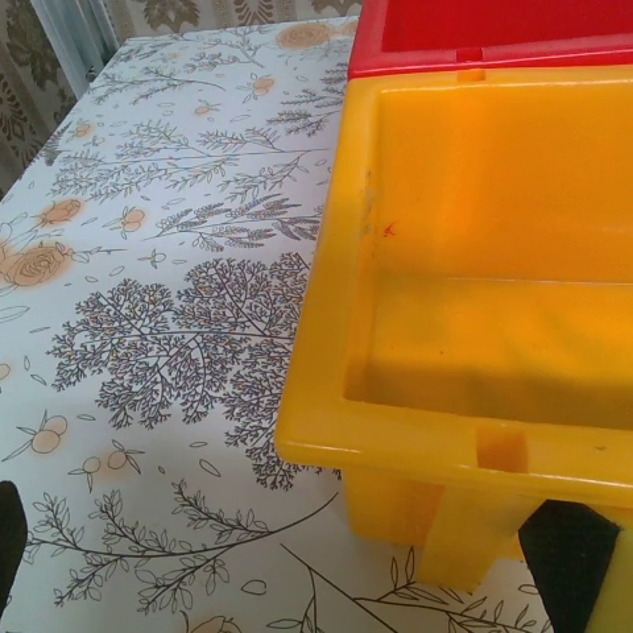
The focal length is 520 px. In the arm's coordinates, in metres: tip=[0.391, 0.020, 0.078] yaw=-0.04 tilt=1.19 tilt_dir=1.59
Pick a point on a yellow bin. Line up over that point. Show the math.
Yellow bin: pixel (493, 264)
Where the gripper would land: (305, 592)
Error right in the image ≈ 0.077 m
Error up in the image ≈ 0.102 m
Image right, in the arm's axes = (cos(yaw), sin(yaw)) = (cos(-0.04), sin(-0.04)) = (0.999, -0.040)
Image up, in the arm's axes = (-sin(yaw), cos(yaw)) = (0.040, 0.999)
Move = error right × image right + error up × image up = 0.077 × (0.999, -0.040) + 0.102 × (0.040, 0.999) = (0.081, 0.099) m
Target = tip + move = (0.391, 0.020) + (0.081, 0.099) = (0.472, 0.119) m
Length of the move = √(0.081² + 0.099²) = 0.128 m
Lined up already (within 0.02 m)? 0.128 ≥ 0.02, so no
